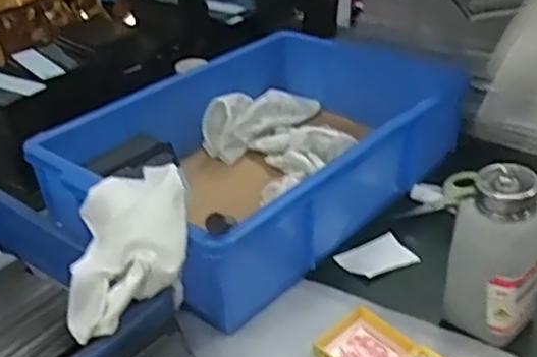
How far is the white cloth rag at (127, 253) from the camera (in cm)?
46.0
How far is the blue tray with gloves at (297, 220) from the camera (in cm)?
63.7
